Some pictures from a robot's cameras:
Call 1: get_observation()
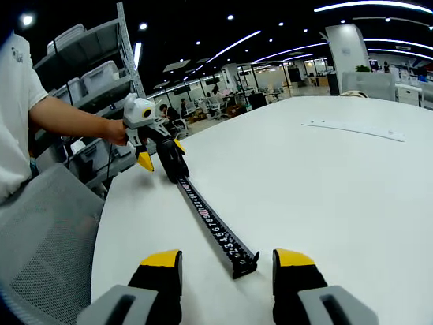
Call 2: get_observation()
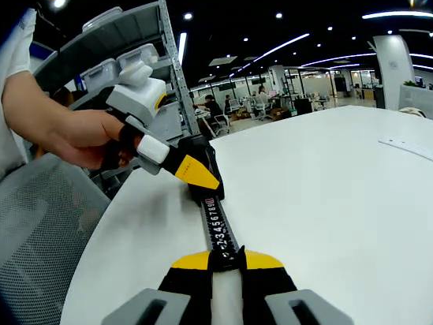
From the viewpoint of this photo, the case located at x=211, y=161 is 216 mm away.
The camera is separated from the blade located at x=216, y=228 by 144 mm.
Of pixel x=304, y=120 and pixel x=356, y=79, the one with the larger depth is pixel x=356, y=79.
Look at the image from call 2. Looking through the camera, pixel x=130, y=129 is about 171 mm away.
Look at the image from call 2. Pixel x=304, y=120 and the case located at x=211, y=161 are 495 mm apart.
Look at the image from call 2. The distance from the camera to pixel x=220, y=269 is 107 mm.
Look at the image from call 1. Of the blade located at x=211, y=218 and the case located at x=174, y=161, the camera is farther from the case.
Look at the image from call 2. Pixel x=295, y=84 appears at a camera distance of 4954 mm.
